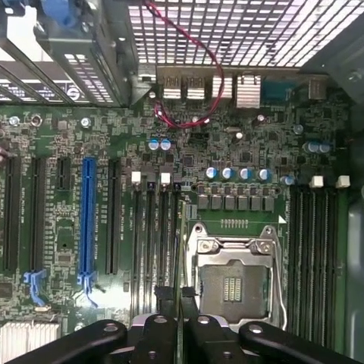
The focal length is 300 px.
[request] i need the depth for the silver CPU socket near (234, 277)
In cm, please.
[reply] 23.8 cm
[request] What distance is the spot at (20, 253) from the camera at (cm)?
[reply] 23.0 cm
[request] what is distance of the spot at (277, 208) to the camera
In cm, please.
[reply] 24.4 cm
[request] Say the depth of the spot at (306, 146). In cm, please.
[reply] 24.3 cm
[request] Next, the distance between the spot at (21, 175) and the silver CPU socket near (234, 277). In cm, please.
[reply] 18.9 cm
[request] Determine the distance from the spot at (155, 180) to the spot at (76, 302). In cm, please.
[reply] 11.7 cm
